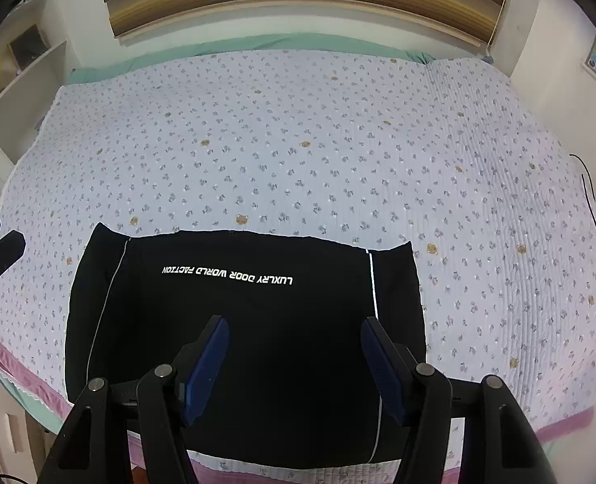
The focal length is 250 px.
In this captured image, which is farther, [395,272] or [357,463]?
[395,272]

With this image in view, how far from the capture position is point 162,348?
0.868ft

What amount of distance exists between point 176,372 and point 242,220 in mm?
347

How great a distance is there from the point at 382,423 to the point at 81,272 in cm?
47.5

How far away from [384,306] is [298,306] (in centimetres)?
11.2

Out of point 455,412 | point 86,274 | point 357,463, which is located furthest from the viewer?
point 86,274

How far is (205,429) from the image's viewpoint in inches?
8.68

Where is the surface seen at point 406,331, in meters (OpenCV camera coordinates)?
(0.140, 0.113, 0.288)

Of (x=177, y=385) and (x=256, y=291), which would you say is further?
(x=256, y=291)

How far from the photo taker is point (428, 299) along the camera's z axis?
34.7cm

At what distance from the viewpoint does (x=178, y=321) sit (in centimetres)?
28.0

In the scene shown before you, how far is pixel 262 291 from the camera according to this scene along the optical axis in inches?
11.61

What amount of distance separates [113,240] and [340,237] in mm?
377

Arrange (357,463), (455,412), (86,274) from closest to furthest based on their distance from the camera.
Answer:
(455,412) → (357,463) → (86,274)

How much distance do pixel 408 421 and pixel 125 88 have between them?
3.026 ft

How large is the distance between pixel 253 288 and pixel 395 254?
0.20 m

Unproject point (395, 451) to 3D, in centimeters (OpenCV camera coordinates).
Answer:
(12.2, 25.4, 20.8)

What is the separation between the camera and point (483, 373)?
0.933 ft

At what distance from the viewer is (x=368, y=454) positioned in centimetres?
20.9

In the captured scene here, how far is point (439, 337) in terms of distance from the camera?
0.32 metres

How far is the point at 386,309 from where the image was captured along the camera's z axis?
0.30 meters

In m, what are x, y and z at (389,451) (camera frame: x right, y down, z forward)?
(0.113, 0.252, 0.209)
